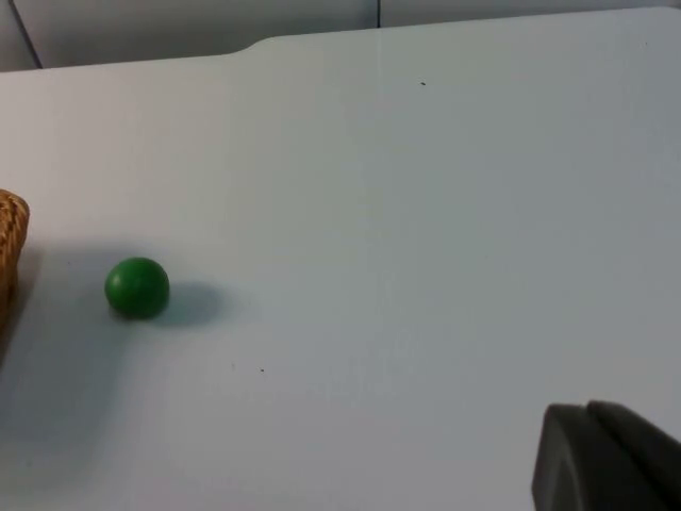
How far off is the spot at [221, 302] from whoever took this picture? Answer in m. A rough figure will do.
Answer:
Around 0.48 m
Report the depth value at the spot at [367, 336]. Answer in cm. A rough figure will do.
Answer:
Around 45 cm
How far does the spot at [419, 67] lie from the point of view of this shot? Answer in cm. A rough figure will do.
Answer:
Around 68 cm
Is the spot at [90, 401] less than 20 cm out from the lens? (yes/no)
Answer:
No
